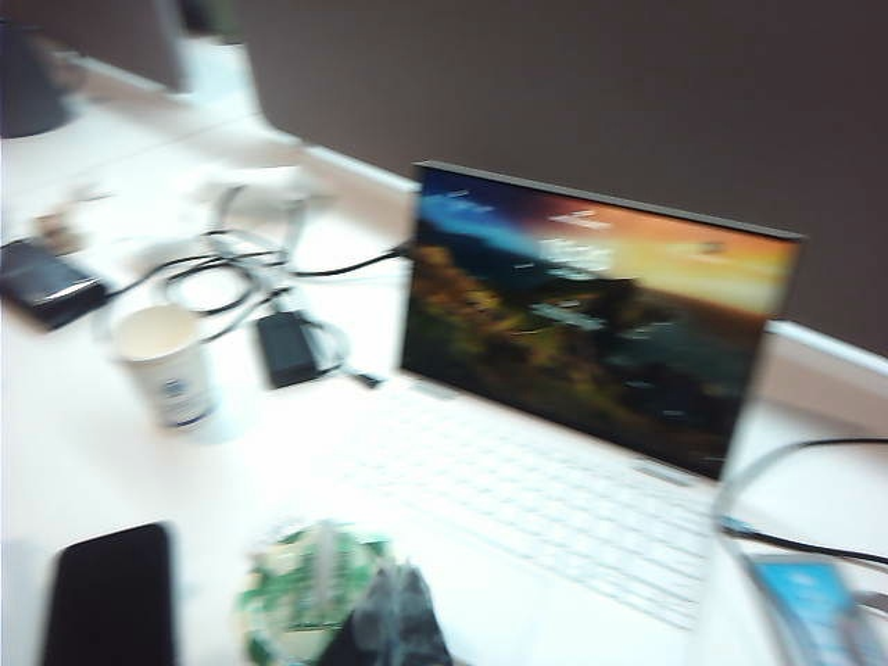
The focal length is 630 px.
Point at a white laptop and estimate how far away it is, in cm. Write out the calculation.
Pixel: (541, 454)
Edges: (390, 381), (719, 473)
Apparent span = √((719 - 390)² + (473 - 381)²) = 342 px
True span ≈ 28.5 cm
Depth = focal length × true span / apparent span = 630 × 28.5 / 342 = 52.5 cm
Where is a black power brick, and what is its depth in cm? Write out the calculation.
Pixel: (287, 353)
Edges: (263, 354), (309, 342)
Apparent span = √((309 - 263)² + (354 - 342)²) = 48 px
True span ≈ 4.3 cm
Depth = focal length × true span / apparent span = 630 × 4.3 / 48 = 56.4 cm
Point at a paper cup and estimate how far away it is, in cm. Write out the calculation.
Pixel: (156, 340)
Edges: (150, 307), (174, 427)
Apparent span = √((174 - 150)² + (427 - 307)²) = 122 px
True span ≈ 10.3 cm
Depth = focal length × true span / apparent span = 630 × 10.3 / 122 = 53.2 cm
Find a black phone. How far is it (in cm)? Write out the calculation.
Pixel: (113, 593)
Edges: (53, 594), (171, 594)
Apparent span = 171 - 53 = 118 px
True span ≈ 8.0 cm
Depth = focal length × true span / apparent span = 630 × 8.0 / 118 = 42.7 cm
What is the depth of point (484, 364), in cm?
55.1
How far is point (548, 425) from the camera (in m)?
0.54
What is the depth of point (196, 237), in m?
0.79
